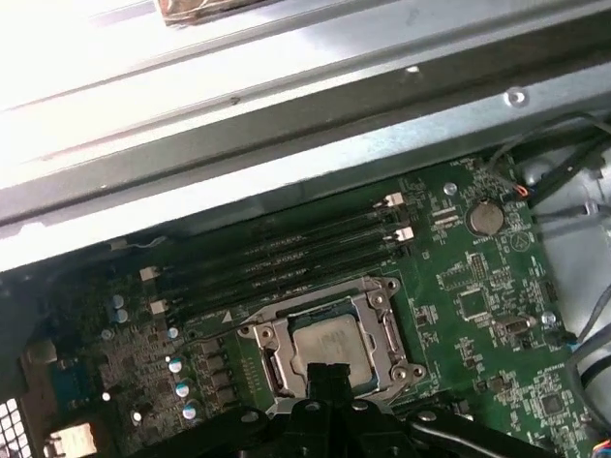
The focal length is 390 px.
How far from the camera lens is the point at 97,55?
0.862 feet

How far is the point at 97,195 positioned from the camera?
0.087m

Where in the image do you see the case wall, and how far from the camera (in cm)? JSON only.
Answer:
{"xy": [287, 112], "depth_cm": 8.7}

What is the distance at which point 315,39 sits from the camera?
0.265m

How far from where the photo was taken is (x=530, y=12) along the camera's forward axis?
10.23 inches

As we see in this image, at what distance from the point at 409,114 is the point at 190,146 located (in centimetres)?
5.0

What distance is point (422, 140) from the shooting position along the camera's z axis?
8.9 centimetres

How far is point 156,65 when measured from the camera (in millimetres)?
263

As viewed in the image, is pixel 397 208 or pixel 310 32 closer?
pixel 397 208

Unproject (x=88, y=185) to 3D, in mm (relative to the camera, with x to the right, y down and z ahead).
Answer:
(-49, -10, 86)

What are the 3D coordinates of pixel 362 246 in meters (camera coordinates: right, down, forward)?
(0.035, 0.011, 0.233)

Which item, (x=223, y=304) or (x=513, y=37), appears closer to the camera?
(x=513, y=37)

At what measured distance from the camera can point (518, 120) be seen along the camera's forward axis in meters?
0.093

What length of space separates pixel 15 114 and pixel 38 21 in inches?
2.61

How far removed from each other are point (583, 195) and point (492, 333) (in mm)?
114

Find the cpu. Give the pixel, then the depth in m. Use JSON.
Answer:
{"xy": [329, 346], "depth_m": 0.226}

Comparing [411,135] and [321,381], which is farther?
[321,381]

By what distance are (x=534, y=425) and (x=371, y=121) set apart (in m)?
0.243

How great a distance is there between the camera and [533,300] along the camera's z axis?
238mm
